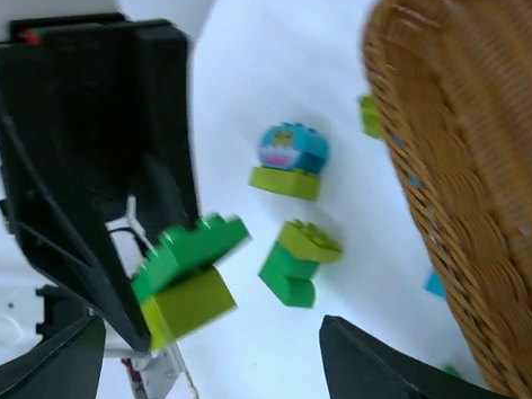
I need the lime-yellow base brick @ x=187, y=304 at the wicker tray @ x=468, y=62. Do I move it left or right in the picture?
right

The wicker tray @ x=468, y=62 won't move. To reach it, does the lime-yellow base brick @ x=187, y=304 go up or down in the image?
up

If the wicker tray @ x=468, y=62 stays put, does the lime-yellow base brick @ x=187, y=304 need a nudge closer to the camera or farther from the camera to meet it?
farther

